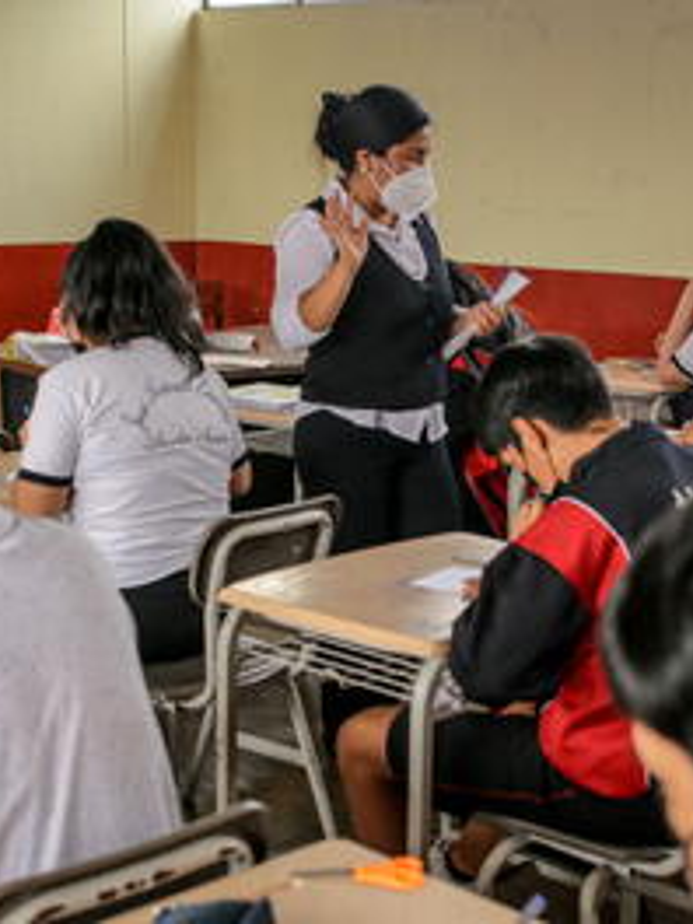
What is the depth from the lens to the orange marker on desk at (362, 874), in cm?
161.2
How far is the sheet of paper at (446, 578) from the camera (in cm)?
287.0
